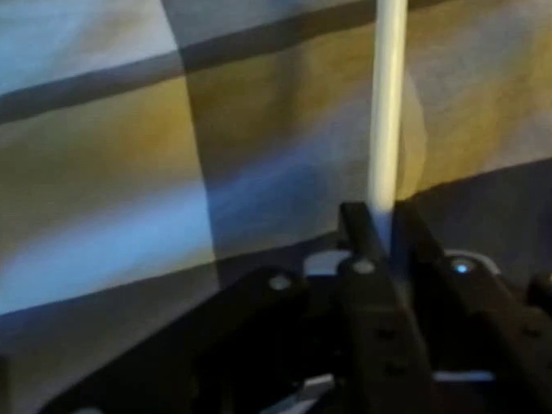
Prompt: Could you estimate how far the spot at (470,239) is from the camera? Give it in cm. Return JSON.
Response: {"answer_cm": 23.6}

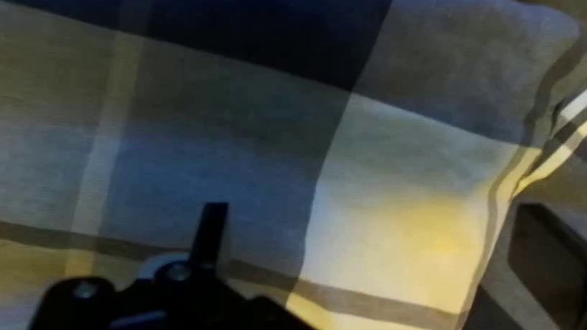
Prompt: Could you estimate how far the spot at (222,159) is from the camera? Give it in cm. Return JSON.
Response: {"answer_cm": 18.7}

